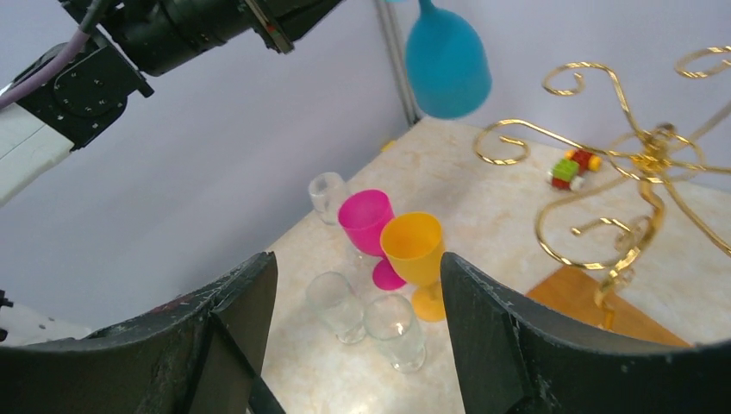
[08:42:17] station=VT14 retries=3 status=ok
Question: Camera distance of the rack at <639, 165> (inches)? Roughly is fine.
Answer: 11 inches

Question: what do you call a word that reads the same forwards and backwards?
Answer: it's called a palindrome.

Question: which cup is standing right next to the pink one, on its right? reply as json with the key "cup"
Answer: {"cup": "yellow cup"}

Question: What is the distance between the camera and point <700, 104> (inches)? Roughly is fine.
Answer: 21 inches

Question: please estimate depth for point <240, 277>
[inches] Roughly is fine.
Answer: 4 inches

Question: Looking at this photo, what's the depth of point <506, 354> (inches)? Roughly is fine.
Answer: 3 inches

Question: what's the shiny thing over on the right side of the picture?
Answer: it's a gold metal stand with curled arms.

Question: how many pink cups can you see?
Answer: just one

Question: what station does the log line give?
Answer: VT14

